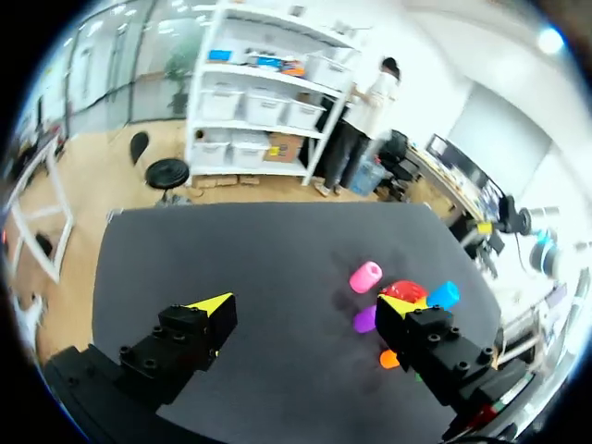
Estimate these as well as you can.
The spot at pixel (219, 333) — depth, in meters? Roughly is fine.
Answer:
About 0.08 m from the camera.
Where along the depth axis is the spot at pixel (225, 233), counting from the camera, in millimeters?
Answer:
Close to 334 mm.
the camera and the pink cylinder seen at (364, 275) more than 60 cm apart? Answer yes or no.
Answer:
no
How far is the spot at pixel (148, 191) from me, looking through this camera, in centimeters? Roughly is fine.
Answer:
Roughly 115 cm.
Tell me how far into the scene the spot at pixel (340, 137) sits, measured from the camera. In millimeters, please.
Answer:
That's 1523 mm.
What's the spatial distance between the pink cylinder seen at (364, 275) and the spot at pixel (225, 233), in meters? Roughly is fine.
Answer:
About 0.26 m apart.
